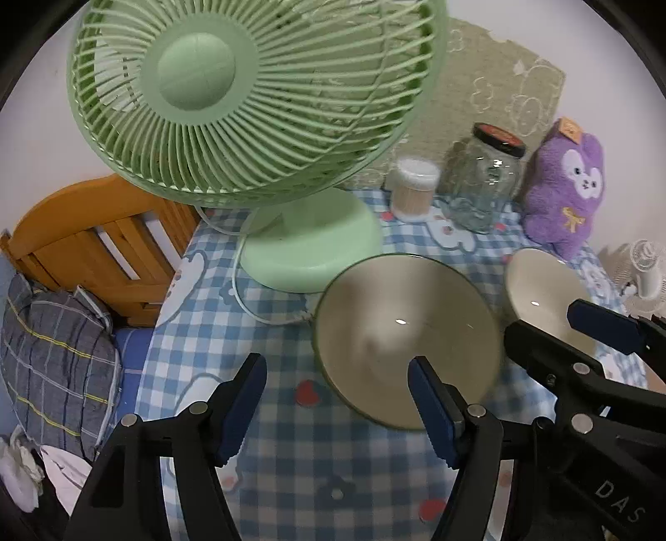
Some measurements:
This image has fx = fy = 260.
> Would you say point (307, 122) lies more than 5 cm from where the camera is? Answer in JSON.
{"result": true}
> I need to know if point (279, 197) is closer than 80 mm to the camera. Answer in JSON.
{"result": false}
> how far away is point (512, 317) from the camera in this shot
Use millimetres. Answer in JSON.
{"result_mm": 164}
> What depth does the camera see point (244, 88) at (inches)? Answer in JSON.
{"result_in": 2.8}
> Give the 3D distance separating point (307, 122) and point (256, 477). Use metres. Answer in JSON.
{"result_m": 0.228}
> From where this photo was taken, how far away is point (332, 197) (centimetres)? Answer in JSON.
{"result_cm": 31.2}
